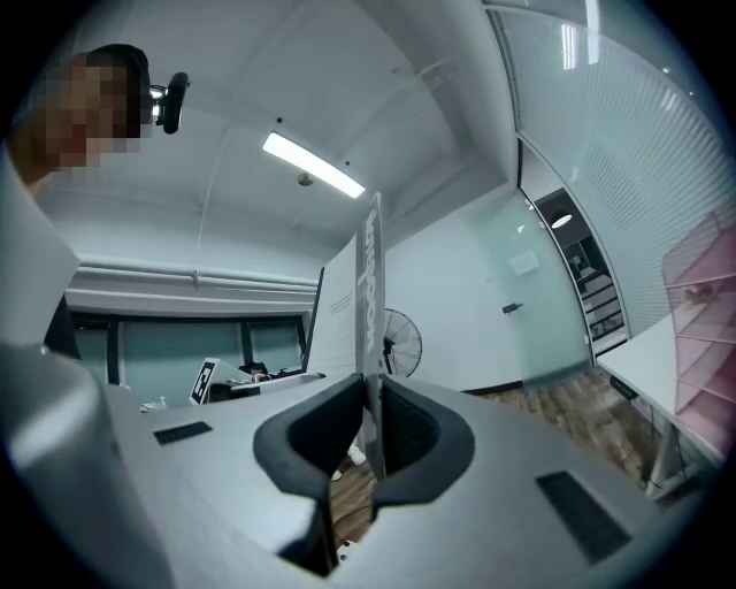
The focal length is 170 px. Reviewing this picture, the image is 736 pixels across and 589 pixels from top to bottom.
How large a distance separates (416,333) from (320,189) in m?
2.276

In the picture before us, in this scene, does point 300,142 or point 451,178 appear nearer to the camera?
point 300,142

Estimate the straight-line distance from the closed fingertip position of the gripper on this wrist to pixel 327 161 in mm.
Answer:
1866

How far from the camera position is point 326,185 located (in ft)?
7.267

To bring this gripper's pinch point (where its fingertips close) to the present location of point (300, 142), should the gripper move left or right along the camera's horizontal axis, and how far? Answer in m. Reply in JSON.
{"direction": "left", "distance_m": 0.595}

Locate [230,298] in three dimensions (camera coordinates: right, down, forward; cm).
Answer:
(-153.1, 9.5, 162.2)

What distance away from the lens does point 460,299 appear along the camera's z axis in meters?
2.002

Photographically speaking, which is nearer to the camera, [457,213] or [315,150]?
[315,150]

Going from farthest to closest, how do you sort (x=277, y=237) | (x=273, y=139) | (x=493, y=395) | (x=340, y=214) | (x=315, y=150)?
(x=340, y=214) → (x=277, y=237) → (x=493, y=395) → (x=315, y=150) → (x=273, y=139)

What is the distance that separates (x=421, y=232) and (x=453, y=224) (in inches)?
19.18

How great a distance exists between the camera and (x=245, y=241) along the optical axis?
2.088m

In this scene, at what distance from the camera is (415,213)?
2.562m

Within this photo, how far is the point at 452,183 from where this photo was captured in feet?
7.184

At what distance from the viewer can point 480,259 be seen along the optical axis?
1866mm

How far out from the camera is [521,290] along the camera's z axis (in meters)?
1.534

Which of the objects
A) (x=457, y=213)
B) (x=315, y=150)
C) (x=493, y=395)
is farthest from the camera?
(x=457, y=213)

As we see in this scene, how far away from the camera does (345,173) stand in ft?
5.215

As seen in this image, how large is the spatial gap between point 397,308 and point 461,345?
105.6 centimetres

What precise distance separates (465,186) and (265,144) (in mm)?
2455

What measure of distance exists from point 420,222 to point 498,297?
1529 mm

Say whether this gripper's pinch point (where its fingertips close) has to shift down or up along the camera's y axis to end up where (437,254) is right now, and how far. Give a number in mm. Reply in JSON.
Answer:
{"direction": "up", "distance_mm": 532}

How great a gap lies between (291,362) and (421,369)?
1.858 meters

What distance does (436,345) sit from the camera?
7.076 feet

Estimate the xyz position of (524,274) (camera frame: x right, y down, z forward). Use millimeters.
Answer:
(1698, -170, 1515)

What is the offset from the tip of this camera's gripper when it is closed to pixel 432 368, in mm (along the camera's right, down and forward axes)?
(868, 1011, 2042)

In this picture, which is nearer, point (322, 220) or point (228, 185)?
point (228, 185)

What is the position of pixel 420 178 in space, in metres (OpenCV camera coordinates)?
(0.843, -1.830, 2.516)
